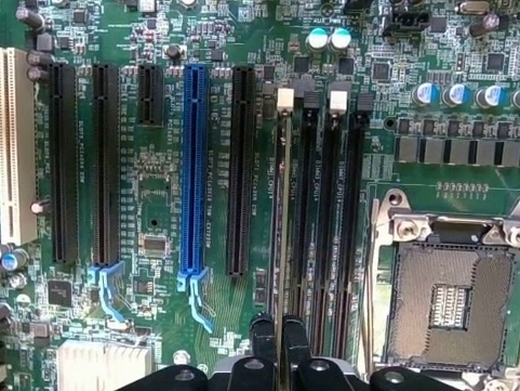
Prompt: What's the range from the camera to the ram? Give it in cm. Number only.
Response: 18.9

Prompt: What's the range from the camera to the motherboard? Give it in cm. Number only.
Response: 19.7

Prompt: What's the range from the camera to the empty processor socket? Give it in cm. Number only.
Response: 18.8

Prompt: I'd like to know the width of the empty processor socket. Give it in cm. Number only.
Response: 4.8

Prompt: need distance the empty processor socket at (450, 297) to the motherboard at (154, 220)
Give it in cm. Number only.
Response: 13.8

